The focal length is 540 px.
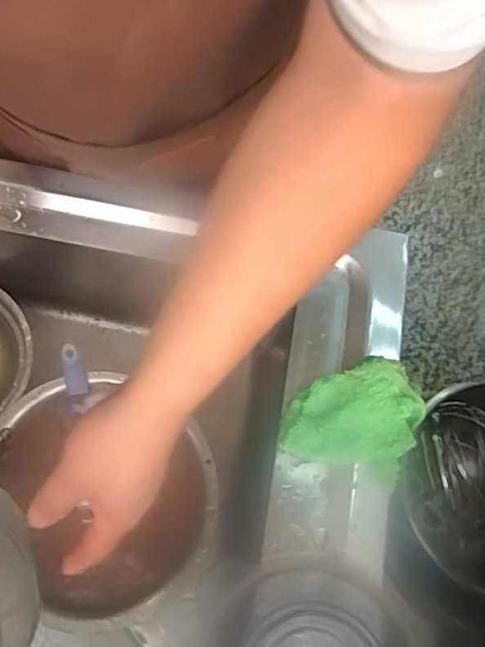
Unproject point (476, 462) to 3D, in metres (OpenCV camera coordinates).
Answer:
(0.498, 0.303, 1.243)

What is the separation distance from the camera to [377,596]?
459 mm

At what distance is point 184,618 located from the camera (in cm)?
63.8

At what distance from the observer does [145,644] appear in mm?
632

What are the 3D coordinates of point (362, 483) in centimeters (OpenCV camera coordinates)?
(10.2, 14.1, 48.9)

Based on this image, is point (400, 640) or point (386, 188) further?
point (400, 640)

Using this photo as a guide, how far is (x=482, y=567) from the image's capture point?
122.5 cm

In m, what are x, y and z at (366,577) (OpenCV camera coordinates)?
(0.101, 0.212, 0.465)

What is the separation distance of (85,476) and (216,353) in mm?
124

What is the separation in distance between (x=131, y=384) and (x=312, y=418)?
19.8 centimetres

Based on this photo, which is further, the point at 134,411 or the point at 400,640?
the point at 400,640

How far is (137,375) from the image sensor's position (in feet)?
1.14

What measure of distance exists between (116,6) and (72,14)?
2.1cm

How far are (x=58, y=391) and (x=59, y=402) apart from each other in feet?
0.06

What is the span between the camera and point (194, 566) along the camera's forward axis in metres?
0.58

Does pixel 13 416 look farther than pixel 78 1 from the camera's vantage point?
Yes

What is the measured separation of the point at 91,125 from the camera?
36.6cm

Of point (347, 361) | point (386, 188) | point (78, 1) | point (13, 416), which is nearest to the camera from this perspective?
point (78, 1)

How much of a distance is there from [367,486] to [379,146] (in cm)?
31.5

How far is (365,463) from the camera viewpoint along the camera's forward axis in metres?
0.49

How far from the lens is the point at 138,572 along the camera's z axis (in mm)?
578

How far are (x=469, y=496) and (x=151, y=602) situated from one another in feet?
3.01

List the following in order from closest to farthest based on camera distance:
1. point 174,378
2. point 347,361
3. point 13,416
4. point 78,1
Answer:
point 78,1 < point 174,378 < point 347,361 < point 13,416
